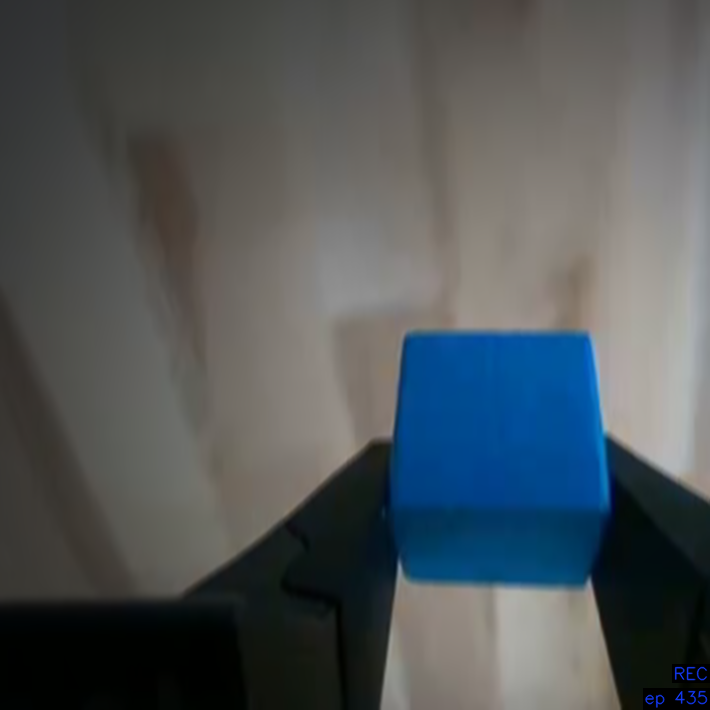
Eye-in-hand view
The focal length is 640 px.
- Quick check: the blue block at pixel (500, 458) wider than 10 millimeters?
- yes
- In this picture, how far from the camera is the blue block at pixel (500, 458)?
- ~88 millimeters
